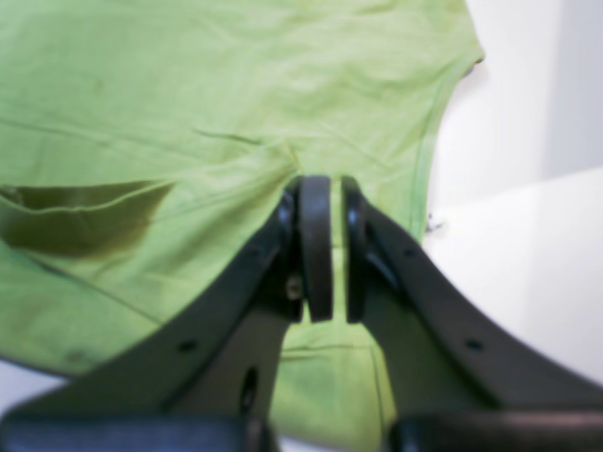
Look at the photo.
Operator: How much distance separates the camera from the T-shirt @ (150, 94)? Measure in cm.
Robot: 19.7 cm
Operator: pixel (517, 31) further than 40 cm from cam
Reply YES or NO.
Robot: NO
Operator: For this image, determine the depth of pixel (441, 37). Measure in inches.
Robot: 8.9 in
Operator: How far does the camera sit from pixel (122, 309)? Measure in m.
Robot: 0.172 m
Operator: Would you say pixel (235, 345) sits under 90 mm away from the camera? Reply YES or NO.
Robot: YES
